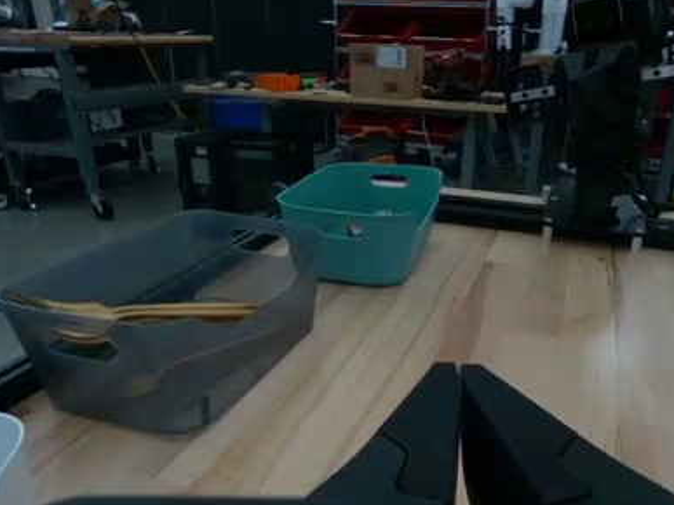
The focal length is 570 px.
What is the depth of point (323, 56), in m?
3.815
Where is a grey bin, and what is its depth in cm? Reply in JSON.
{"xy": [157, 380], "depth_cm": 32.1}
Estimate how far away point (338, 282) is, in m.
0.570
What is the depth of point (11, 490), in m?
0.218
